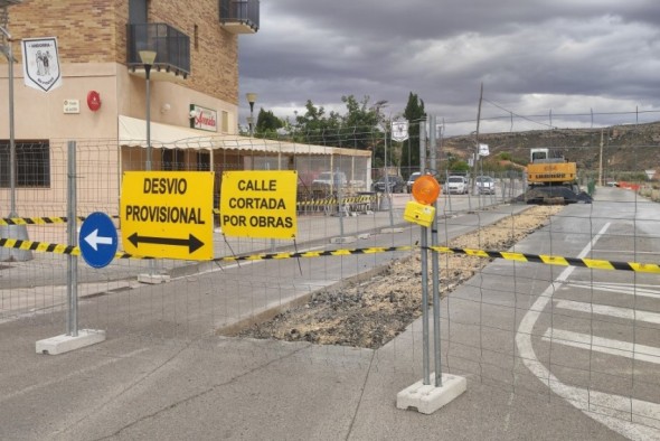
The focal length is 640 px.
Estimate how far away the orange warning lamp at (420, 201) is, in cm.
462.5
